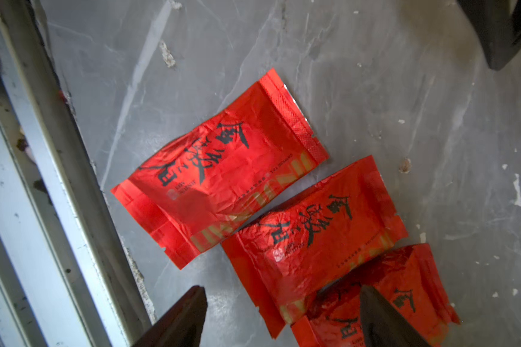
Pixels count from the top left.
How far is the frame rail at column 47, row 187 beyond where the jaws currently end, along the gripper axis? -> ~0.039 meters
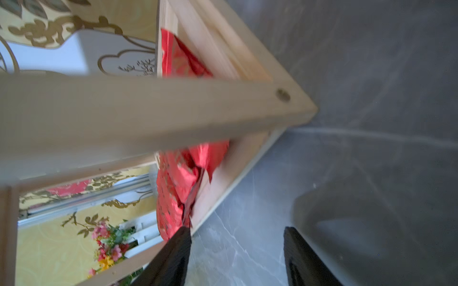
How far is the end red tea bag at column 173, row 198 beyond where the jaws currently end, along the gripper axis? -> ~0.063 meters
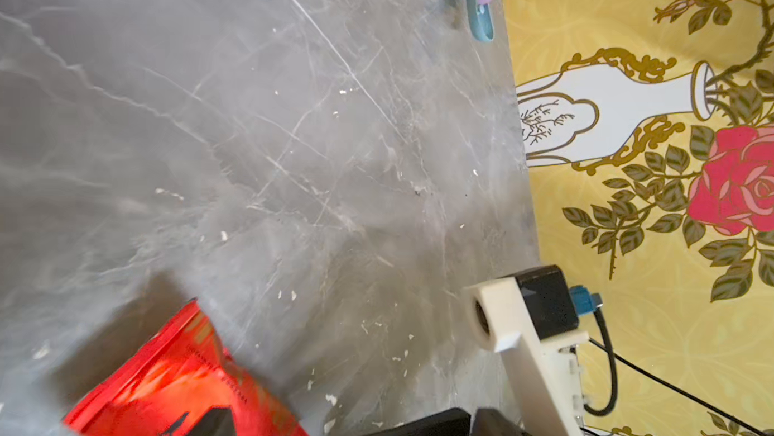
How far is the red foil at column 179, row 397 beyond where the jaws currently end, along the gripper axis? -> ~0.041 meters
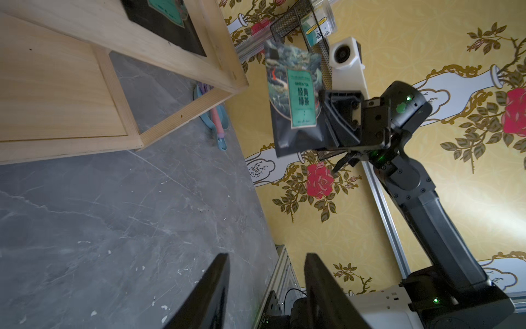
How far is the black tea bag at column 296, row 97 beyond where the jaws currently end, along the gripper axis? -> ~0.110 meters
